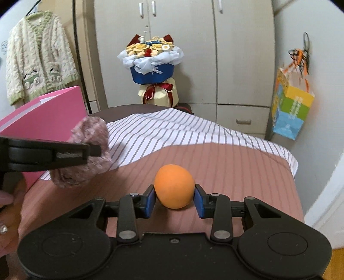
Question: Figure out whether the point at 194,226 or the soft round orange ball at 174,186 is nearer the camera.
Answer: The soft round orange ball at 174,186, I think.

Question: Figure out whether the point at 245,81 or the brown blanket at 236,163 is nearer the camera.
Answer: The brown blanket at 236,163, I think.

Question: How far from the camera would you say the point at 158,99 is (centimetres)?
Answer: 70.1 cm, roughly.

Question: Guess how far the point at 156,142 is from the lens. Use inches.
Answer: Roughly 10.7 in from the viewpoint.

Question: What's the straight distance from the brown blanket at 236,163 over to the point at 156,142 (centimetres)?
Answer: My estimate is 13.5 cm.

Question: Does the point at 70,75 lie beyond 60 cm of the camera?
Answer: yes

